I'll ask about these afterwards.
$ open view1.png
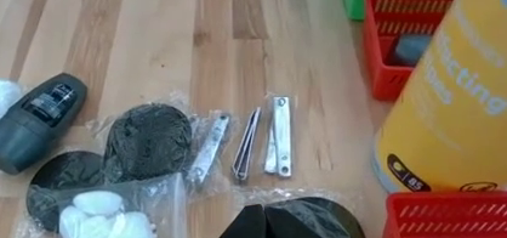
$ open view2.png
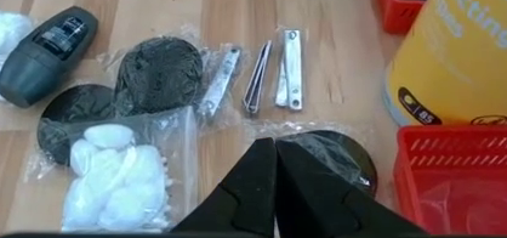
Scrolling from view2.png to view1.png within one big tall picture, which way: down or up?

up

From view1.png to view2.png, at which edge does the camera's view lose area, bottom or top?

top

